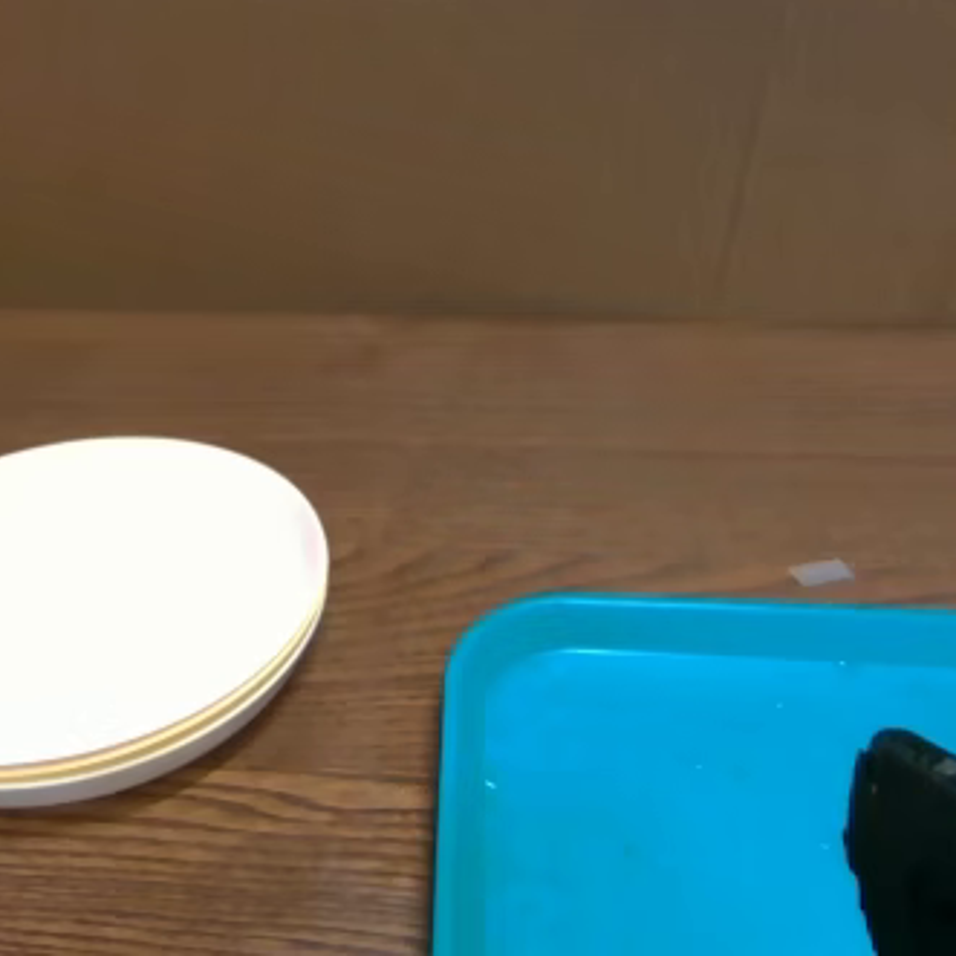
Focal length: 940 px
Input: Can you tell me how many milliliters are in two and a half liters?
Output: There are 2,500 milliliters in two and a half liters.
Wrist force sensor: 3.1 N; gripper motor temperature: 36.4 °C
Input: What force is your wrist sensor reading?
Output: My wrist sensor is reading 3.1 N.
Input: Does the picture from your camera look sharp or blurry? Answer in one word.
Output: Blurry
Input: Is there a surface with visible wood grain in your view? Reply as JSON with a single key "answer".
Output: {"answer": "yes"}
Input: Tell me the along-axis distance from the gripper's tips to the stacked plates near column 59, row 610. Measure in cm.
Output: 22.0
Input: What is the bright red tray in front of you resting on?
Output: The tray is blue, not red, and it's resting on a brown wooden surface.
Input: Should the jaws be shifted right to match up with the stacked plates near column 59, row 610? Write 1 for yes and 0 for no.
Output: 0
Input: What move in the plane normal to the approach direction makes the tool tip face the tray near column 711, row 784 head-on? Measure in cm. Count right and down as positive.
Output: [9.9, 15.4]
